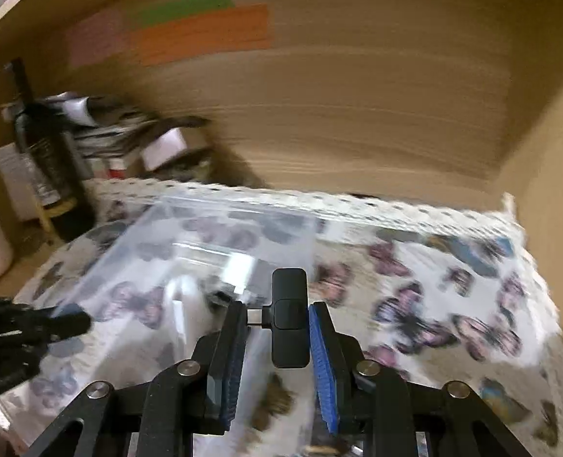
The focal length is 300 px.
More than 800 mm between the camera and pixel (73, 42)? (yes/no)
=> No
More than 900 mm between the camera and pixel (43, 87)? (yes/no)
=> No
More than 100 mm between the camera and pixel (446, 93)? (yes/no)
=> Yes
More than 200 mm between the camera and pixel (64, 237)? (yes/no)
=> Yes
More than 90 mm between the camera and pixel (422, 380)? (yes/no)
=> Yes
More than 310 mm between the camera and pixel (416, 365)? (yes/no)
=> No
